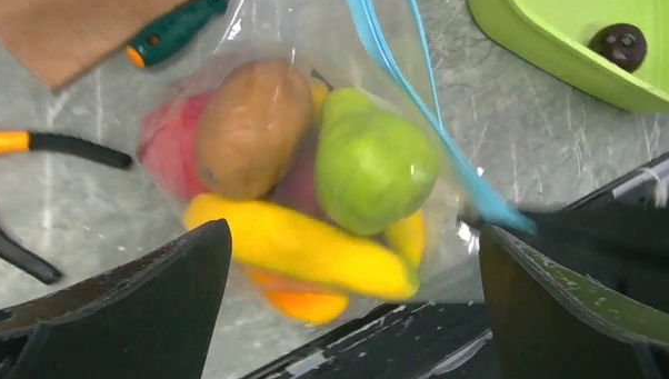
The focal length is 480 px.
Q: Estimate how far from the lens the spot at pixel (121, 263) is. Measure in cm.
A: 33.9 centimetres
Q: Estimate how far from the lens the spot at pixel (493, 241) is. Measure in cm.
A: 12.9 centimetres
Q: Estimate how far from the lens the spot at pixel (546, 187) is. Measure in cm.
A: 50.3 centimetres
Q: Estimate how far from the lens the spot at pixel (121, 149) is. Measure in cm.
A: 34.9 centimetres
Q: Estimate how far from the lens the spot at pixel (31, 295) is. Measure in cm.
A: 31.7 centimetres
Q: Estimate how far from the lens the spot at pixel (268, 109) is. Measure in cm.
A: 25.2 centimetres
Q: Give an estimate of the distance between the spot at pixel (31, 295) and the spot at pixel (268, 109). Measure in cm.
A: 20.0 centimetres
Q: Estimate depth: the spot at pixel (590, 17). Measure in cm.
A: 57.1 centimetres
